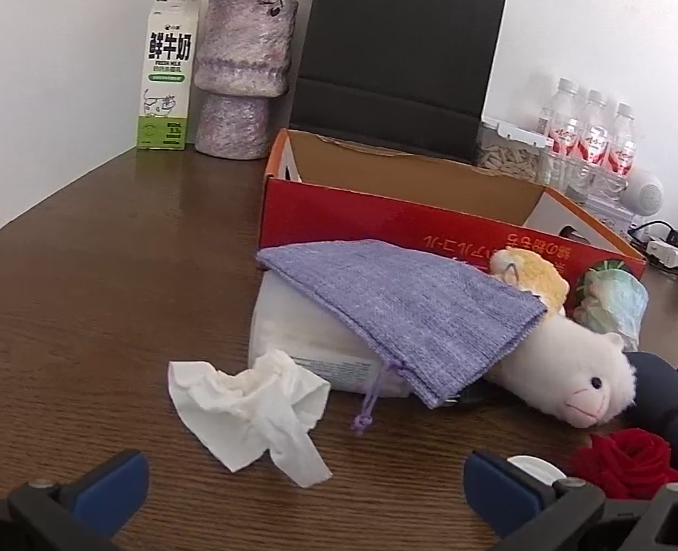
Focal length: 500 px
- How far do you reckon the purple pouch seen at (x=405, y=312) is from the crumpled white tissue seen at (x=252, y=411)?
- Roughly 0.092 m
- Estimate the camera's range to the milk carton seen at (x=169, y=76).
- Roughly 0.638 m
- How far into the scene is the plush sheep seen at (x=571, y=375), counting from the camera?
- Roughly 0.240 m
